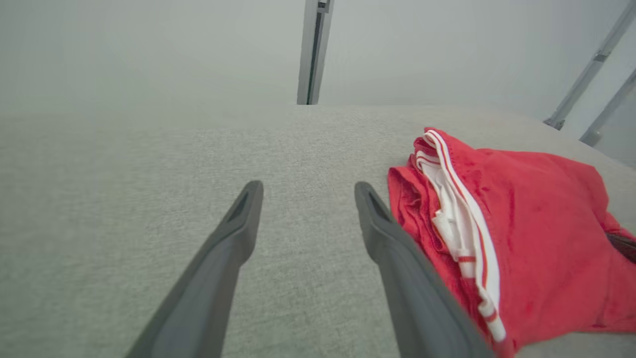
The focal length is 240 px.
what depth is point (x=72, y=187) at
About 18.1cm from the camera.
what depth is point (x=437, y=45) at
About 68.4cm from the camera.
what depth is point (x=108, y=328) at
About 11.5cm from the camera.
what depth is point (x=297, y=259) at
About 15.7cm from the camera.
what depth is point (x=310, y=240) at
About 16.9cm from the camera.
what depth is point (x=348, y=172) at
About 23.4cm from the camera.
